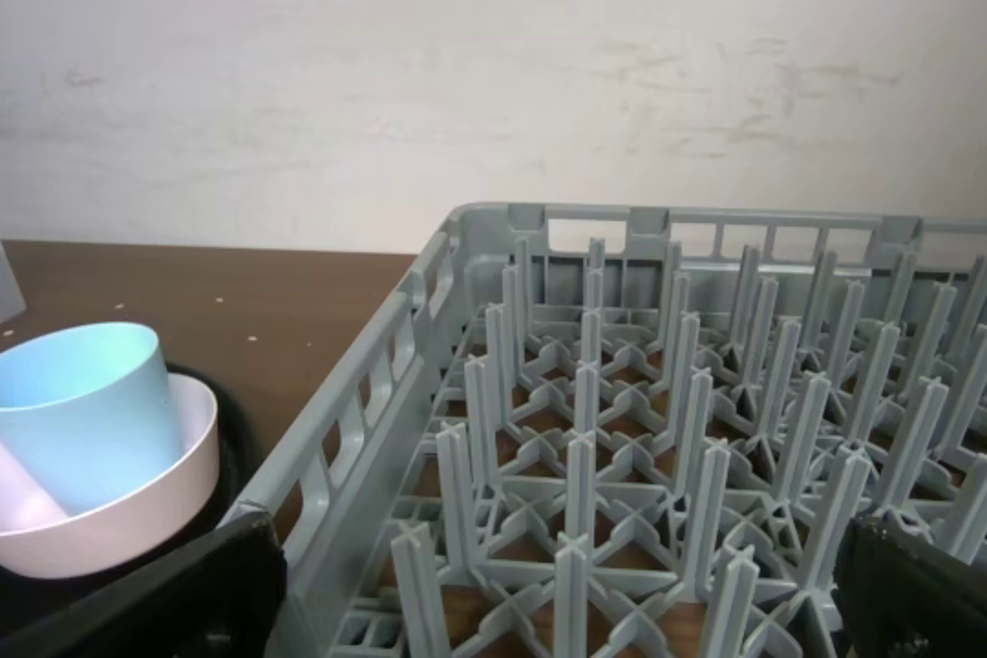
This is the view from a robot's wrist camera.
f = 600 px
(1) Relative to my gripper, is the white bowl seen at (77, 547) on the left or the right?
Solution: left
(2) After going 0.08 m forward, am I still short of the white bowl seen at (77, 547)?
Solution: Yes.
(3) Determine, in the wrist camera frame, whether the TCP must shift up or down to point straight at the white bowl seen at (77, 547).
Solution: down
